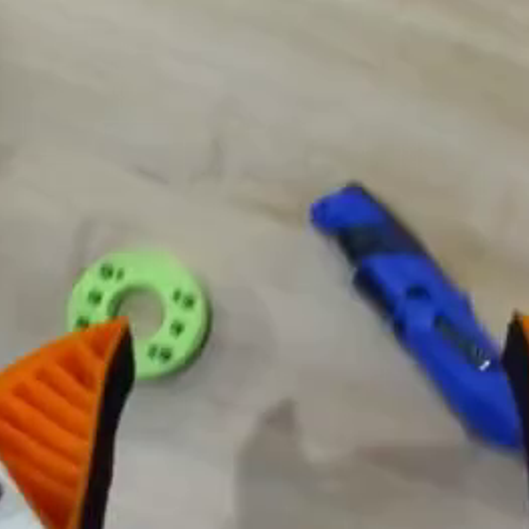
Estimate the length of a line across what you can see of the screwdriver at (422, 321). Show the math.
Actual size ≈ 5.1 cm
Opposite edges: (399, 339), (461, 292)
Size in pixels = √((461 − 399)² + (339 − 292)²) = 78 px
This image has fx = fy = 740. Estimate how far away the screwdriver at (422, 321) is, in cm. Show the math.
Depth = focal length × actual size / size in pixels = 740 × 5.1 / 78 = 48.4 cm
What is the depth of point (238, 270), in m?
0.504
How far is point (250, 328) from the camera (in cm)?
49.5
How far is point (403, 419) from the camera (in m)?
0.485
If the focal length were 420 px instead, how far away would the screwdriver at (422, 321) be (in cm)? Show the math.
Depth = focal length × actual size / size in pixels = 420 × 5.1 / 78 = 27.5 cm
